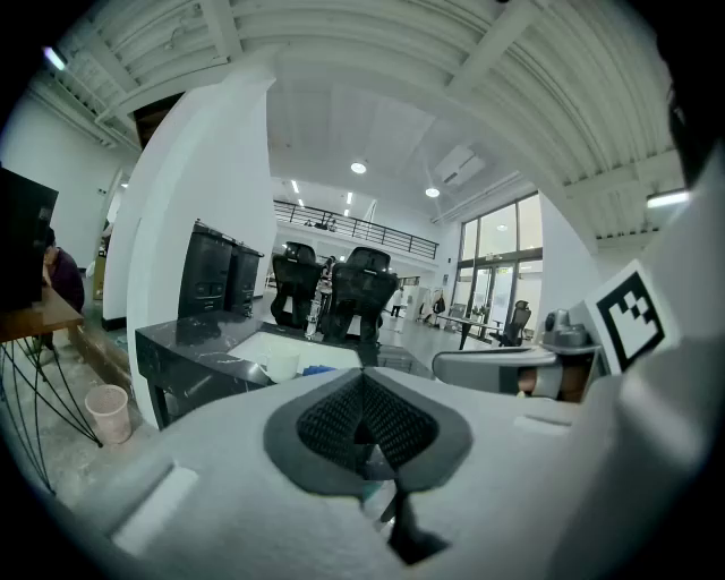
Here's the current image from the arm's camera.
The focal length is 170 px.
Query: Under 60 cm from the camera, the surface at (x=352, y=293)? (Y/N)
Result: N
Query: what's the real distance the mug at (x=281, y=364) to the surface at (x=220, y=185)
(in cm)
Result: 201
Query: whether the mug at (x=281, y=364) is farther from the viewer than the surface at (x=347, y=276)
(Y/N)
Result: N
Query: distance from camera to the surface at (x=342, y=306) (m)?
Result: 1.33
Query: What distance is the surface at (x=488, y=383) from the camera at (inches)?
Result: 4
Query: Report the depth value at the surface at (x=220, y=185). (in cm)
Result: 129
